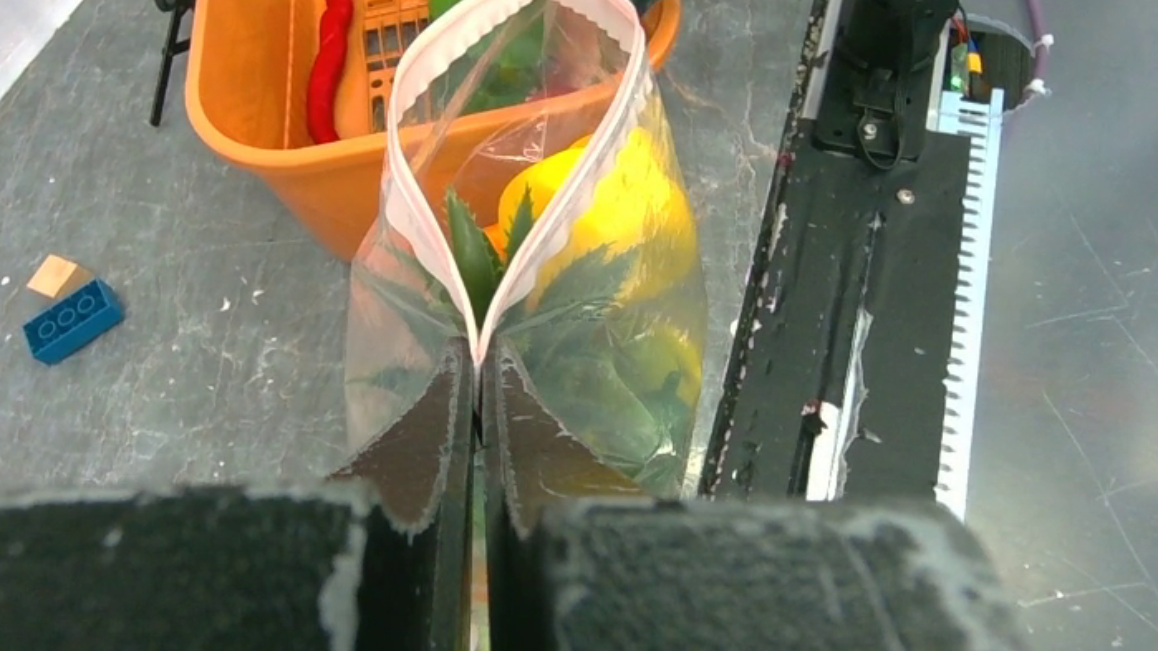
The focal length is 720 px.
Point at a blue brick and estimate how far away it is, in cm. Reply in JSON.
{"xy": [75, 322], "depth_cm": 52.0}
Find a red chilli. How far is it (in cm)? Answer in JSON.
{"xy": [328, 67], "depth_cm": 57.3}
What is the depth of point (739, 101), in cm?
54.0
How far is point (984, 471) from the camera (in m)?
0.390
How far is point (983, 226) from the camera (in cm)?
45.8
